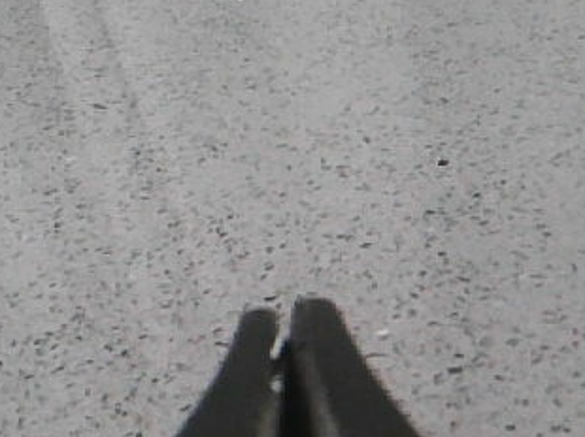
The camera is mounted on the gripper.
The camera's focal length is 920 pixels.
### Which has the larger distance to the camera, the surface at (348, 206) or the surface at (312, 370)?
surface at (348, 206)

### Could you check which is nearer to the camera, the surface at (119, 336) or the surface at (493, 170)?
surface at (119, 336)

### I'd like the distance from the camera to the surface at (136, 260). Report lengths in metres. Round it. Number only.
0.26

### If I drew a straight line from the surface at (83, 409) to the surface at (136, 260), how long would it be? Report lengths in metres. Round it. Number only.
0.05

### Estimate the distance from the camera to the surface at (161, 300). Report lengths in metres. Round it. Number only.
0.25

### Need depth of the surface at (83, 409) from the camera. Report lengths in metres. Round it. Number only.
0.22

